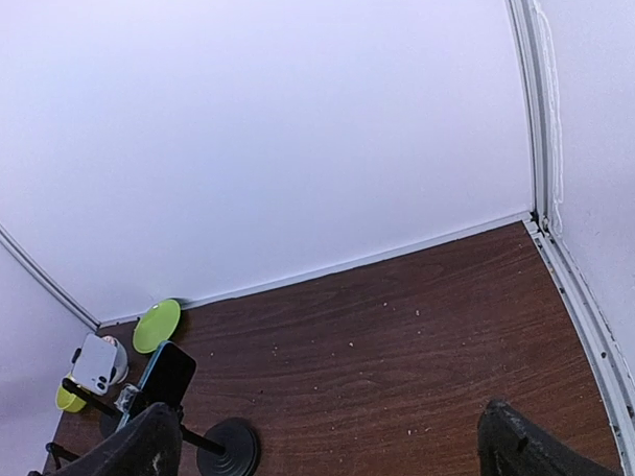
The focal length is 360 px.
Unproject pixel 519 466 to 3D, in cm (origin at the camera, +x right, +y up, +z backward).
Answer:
(4.9, -5.6, -6.4)

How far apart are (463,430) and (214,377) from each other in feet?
1.408

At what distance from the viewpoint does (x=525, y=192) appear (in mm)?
554

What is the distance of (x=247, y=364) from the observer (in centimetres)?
58.3

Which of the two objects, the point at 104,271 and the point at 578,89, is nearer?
the point at 578,89

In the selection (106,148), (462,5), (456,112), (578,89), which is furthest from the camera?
(106,148)

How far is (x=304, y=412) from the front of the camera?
1.554ft

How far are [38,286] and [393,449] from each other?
38.49 inches

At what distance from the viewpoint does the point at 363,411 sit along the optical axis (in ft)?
1.441

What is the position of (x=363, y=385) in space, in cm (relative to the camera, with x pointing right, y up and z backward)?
(6.5, -20.9, -47.0)

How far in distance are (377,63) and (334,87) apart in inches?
2.76

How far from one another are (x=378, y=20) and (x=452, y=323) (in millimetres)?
435

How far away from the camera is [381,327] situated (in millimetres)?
533

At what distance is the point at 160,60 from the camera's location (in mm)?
448

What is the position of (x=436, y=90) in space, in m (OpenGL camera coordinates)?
(0.170, 0.213, -0.461)

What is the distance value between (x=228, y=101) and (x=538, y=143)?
1.600 feet

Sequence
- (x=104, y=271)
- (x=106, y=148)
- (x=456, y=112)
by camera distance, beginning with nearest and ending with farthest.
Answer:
(x=456, y=112), (x=106, y=148), (x=104, y=271)

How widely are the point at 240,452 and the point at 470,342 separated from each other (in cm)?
36.4

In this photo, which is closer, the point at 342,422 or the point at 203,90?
the point at 342,422

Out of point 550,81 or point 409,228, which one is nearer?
point 550,81

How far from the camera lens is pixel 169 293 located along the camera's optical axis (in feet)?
2.612

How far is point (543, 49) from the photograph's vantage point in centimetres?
36.1

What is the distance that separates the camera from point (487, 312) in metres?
0.466
